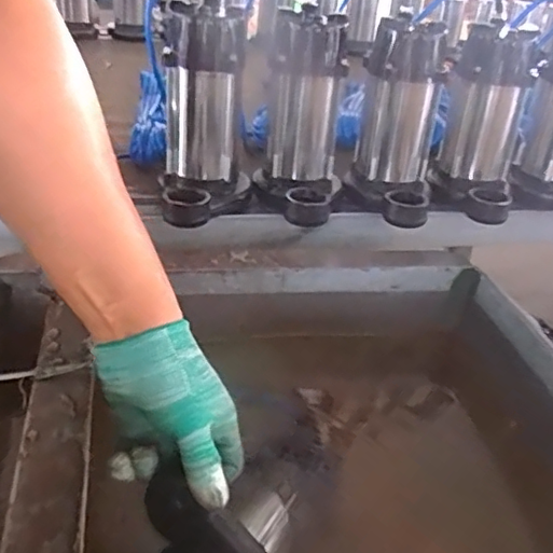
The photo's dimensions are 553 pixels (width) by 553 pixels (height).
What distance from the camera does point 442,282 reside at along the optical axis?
2.402 ft

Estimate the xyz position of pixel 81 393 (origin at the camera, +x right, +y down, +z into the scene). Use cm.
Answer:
(-15.1, 9.1, 47.9)

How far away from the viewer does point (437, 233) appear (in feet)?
2.702

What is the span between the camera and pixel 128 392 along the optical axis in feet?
1.376

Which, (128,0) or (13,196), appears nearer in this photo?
(13,196)

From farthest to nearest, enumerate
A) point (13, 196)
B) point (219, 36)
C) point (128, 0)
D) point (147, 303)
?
point (128, 0), point (219, 36), point (147, 303), point (13, 196)

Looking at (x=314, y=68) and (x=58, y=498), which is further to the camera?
(x=314, y=68)

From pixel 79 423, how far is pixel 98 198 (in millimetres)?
172

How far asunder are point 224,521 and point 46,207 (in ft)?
0.809

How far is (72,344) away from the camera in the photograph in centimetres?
52.8

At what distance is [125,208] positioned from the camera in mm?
410

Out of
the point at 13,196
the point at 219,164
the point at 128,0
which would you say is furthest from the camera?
the point at 128,0

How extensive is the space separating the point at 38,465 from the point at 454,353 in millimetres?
499

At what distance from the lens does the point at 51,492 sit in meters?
0.401

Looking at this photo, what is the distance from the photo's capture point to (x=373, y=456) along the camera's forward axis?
2.149ft

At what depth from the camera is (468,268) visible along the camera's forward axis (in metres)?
0.733

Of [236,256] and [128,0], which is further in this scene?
[128,0]

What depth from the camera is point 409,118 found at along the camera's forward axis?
30.50 inches

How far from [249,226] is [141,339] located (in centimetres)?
38.2

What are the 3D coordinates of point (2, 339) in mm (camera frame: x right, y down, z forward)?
(-303, 69, 685)

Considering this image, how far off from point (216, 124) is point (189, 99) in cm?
4.2

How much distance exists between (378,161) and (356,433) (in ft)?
1.177

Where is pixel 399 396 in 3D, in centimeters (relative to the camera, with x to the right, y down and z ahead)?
(14.7, 14.3, 72.5)
